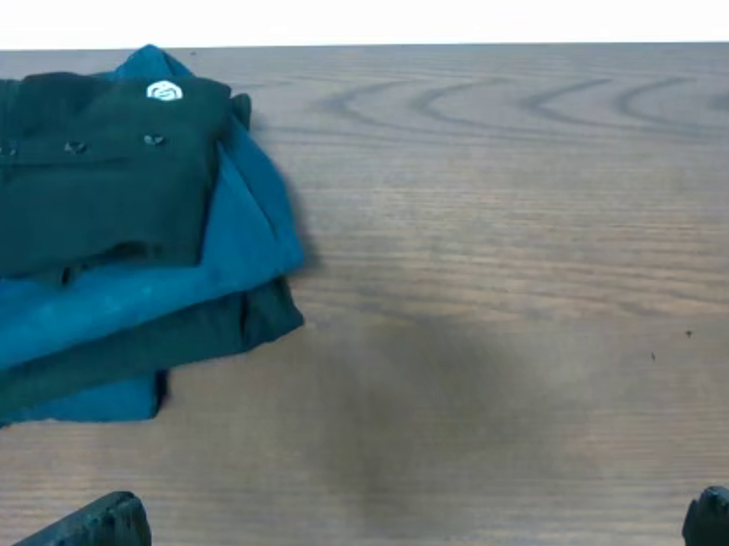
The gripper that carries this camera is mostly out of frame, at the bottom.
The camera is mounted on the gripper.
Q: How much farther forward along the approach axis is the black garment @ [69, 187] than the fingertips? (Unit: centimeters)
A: 26.1 centimeters
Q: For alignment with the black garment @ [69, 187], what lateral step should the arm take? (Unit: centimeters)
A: left 20.6 centimeters
